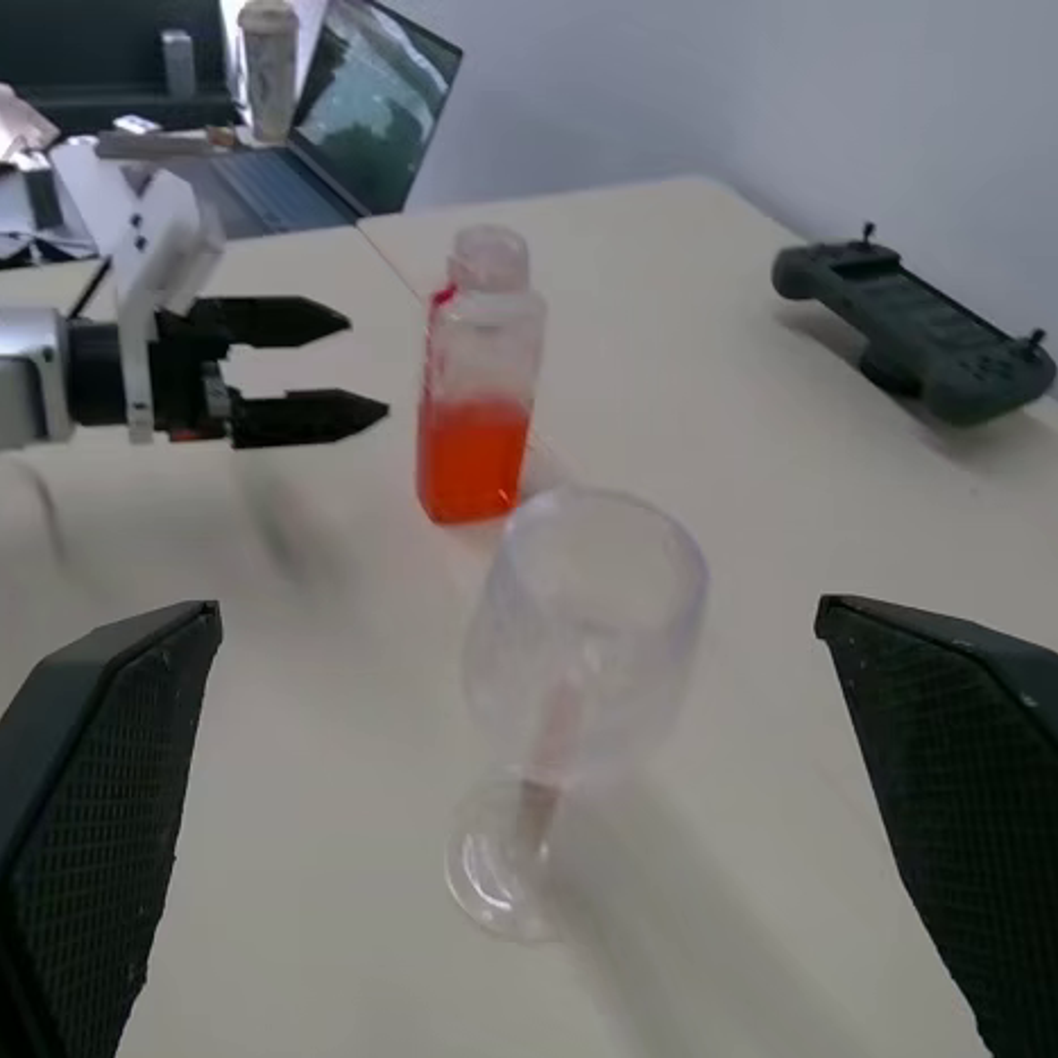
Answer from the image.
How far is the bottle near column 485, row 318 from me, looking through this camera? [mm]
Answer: Somewhere near 428 millimetres.
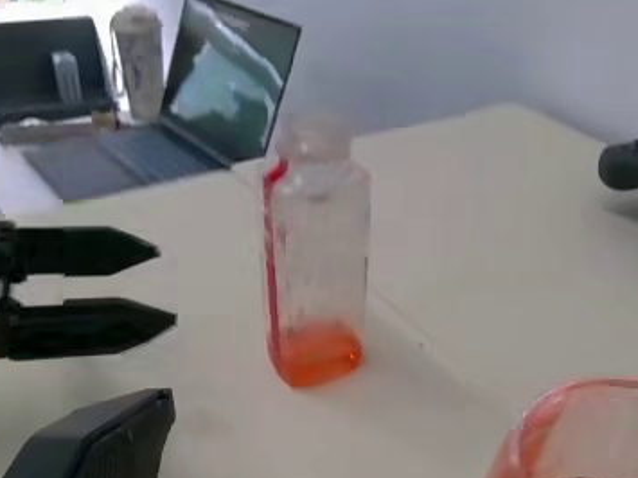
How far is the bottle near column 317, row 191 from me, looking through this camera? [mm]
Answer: Somewhere near 368 millimetres.
